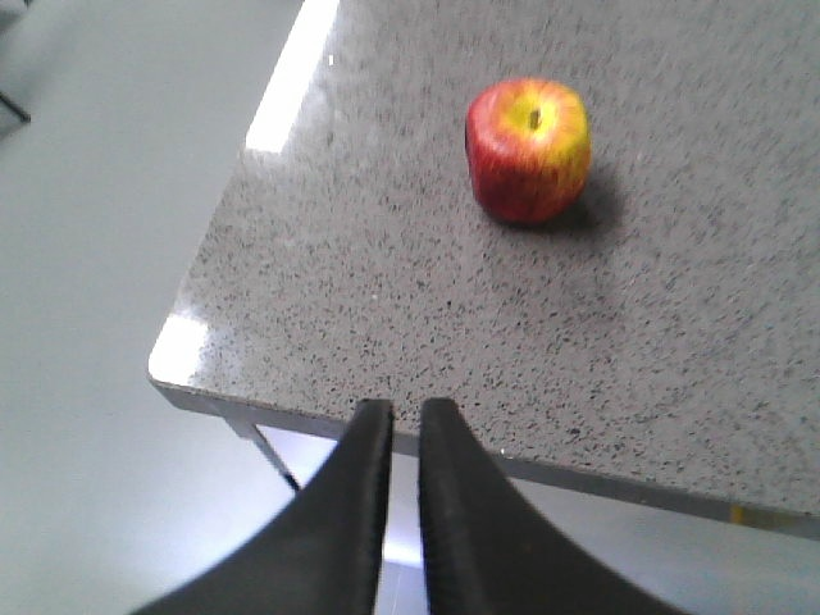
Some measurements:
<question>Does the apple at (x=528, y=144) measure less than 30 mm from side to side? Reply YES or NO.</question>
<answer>NO</answer>
